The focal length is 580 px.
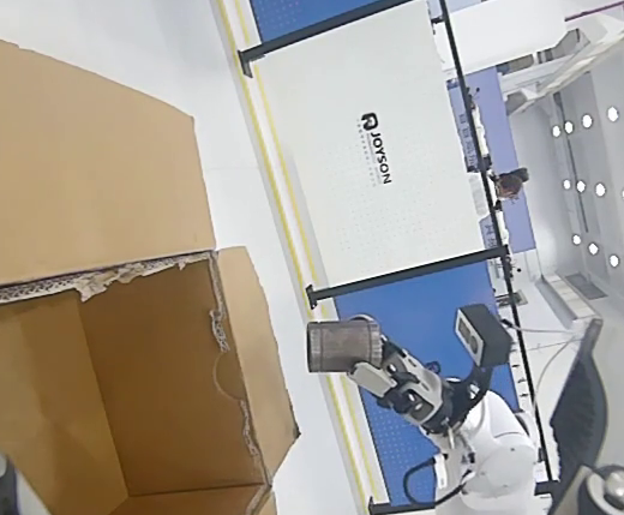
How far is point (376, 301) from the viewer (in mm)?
3314

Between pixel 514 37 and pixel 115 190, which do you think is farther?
pixel 514 37

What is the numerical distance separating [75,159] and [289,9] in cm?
305.5

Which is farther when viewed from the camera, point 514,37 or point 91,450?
point 514,37

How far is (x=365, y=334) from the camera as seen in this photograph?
1.838 ft

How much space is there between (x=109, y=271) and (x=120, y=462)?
0.284 metres

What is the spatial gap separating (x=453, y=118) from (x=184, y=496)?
276.8 centimetres

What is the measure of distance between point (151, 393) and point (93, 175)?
0.269 m

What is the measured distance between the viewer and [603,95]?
705.0 cm

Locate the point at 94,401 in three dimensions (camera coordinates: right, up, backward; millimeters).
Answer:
(-210, -138, -541)

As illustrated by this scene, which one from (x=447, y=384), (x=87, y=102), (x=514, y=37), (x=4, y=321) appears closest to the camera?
(x=87, y=102)

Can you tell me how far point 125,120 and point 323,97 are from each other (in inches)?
113.18

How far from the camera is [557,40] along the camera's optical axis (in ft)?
19.640

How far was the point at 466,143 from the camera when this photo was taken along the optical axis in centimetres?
315.4

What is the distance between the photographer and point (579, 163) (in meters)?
7.155

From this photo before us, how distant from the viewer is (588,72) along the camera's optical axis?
7234 mm

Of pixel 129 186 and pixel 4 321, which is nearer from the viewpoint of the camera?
pixel 129 186

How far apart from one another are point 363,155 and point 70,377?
275.7cm

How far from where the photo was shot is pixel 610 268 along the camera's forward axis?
23.498ft

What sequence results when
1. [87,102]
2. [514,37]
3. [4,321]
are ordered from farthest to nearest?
1. [514,37]
2. [4,321]
3. [87,102]

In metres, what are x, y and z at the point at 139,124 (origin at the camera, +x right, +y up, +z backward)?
(-0.119, 0.092, -0.405)

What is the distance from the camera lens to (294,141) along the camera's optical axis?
3242 millimetres

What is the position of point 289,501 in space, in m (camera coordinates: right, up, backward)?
(-0.097, -1.059, -2.426)
